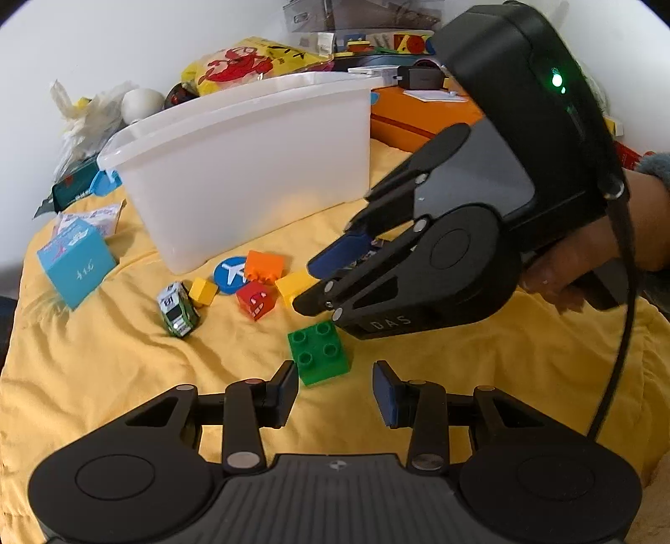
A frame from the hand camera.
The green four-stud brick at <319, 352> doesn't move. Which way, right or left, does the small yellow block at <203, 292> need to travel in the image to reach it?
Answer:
right
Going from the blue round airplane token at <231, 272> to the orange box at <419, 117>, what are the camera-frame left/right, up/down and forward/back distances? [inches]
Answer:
8.2 right, then 9.2 up, then 4.7 forward
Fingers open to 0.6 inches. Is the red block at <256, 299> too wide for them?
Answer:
Yes
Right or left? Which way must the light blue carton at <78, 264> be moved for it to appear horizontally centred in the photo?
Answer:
right
